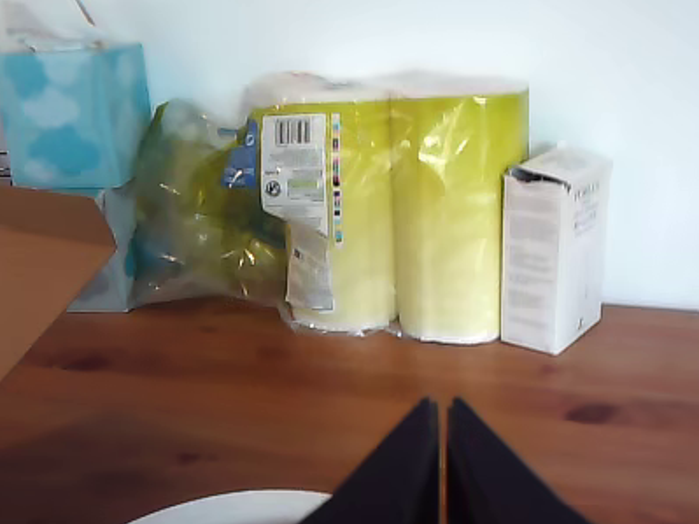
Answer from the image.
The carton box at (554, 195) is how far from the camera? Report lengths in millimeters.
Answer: roughly 611 millimeters
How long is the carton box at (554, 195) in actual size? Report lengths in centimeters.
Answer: roughly 17.1 centimeters
